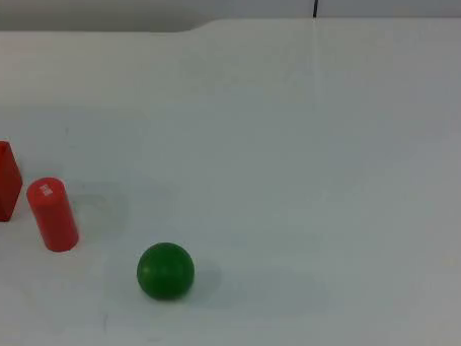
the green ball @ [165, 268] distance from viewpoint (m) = 0.449
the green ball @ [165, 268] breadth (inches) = 1.7
